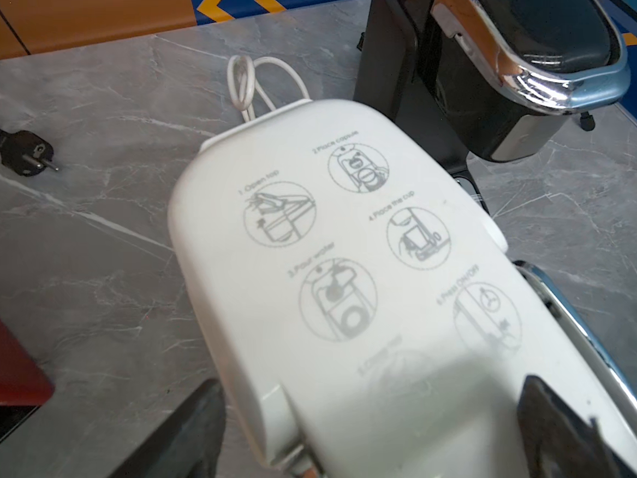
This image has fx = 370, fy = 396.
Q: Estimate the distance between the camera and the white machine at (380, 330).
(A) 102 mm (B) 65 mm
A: (A)
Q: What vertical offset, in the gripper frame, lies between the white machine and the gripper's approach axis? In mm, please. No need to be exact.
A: 9 mm up
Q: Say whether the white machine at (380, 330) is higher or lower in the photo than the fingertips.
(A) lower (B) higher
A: (B)
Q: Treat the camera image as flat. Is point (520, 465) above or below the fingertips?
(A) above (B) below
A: (B)
